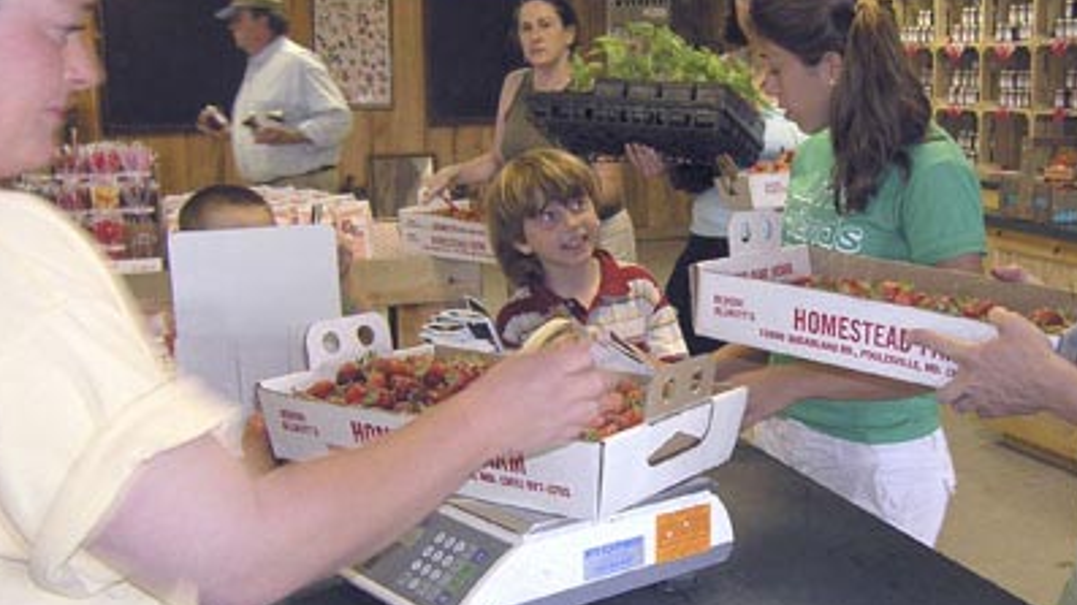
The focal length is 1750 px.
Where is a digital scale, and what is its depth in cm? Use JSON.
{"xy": [541, 560], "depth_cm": 155.9}
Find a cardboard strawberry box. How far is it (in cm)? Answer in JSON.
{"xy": [519, 473], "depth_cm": 159.7}
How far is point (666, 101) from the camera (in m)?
2.058
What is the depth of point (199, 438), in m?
1.175
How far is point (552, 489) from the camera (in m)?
1.585
